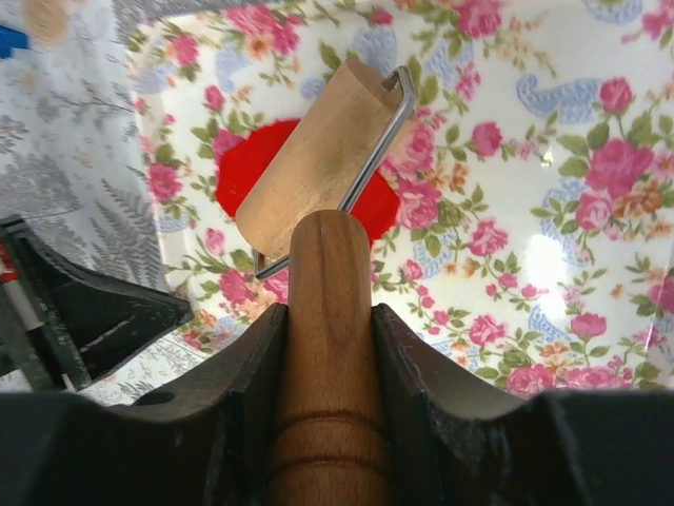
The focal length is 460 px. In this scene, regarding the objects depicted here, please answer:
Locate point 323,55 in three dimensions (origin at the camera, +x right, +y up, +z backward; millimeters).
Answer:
(-7, 101, -234)

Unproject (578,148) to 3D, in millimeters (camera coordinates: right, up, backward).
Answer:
(110, 48, -207)

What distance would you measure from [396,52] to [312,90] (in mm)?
48

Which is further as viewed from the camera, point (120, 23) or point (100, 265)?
point (100, 265)

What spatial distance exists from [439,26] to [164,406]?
20.5 centimetres

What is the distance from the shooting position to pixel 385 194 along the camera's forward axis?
0.244 meters

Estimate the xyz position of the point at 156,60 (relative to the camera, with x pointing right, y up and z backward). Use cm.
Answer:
(-10.8, 11.5, -27.2)

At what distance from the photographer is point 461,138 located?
22.4 cm

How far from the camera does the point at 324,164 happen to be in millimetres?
192

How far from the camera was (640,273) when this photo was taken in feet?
0.705

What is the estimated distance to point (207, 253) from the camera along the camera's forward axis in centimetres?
30.9

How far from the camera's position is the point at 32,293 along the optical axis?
233 millimetres

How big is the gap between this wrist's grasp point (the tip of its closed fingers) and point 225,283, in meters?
0.180

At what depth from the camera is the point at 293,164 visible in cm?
19.9

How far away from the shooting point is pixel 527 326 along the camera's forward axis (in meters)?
0.244

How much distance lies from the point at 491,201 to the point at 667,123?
0.078m

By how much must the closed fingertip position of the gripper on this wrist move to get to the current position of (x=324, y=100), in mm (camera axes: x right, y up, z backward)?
(-3, 83, -39)

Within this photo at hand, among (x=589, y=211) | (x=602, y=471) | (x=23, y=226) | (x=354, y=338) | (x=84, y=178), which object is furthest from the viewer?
(x=84, y=178)

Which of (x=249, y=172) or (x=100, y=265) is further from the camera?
(x=100, y=265)

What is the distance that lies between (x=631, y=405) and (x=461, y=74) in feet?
0.680

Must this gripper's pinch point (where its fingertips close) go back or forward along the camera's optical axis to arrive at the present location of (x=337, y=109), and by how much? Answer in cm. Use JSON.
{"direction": "forward", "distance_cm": 3.4}

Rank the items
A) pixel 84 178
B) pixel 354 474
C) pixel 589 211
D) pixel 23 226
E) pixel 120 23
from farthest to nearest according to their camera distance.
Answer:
pixel 84 178 → pixel 120 23 → pixel 23 226 → pixel 589 211 → pixel 354 474

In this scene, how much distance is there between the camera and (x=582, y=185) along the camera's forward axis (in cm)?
21.1

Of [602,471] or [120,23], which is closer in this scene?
[602,471]

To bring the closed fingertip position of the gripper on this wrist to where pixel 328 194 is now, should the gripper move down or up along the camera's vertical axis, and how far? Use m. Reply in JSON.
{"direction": "up", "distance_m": 0.045}

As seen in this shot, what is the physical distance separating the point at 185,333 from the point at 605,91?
30.5 cm
